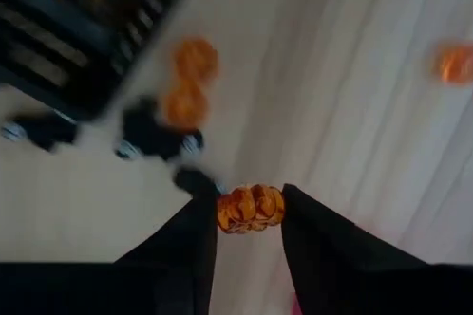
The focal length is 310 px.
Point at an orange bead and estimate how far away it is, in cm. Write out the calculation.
Pixel: (459, 64)
Edge pixels: (459, 43), (459, 83)
Apparent size = 83 - 43 = 40 px
True size ≈ 2.4 cm
Depth = focal length × true size / apparent size = 310 × 2.4 / 40 = 18.6 cm
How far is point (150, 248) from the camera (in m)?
0.06
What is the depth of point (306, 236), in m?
0.08
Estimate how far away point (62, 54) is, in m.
0.13
